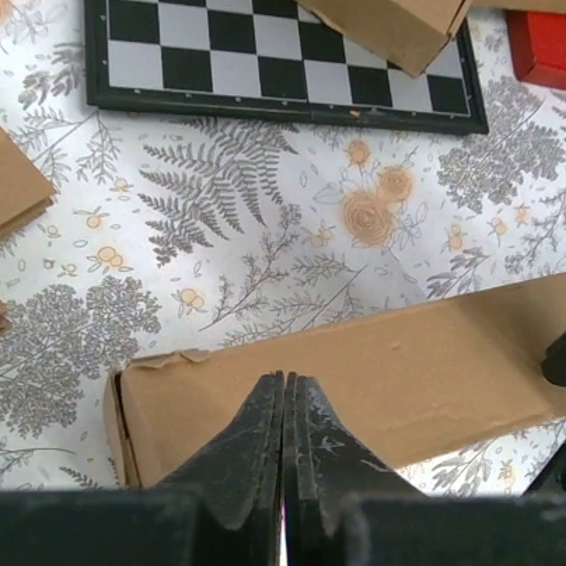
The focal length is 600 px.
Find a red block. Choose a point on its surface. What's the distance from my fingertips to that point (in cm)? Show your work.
Where the fingertips would meet: at (292, 389), depth ≈ 14.9 cm
Red block: at (556, 48), depth ≈ 54.3 cm
Forward = object depth - fingertip depth = 54.3 - 14.9 = 39.4 cm
Right of the fingertips ≈ 23.4 cm
Down from the fingertips ≈ -26.0 cm
Distance = √(forward² + right² + down²) = √(39.4² + 23.4² + (-26.0)²) = 52.7 cm
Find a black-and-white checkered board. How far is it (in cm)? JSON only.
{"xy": [205, 46], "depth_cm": 43.5}
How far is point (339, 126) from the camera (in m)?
0.478
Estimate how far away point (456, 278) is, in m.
0.478
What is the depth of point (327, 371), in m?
0.226
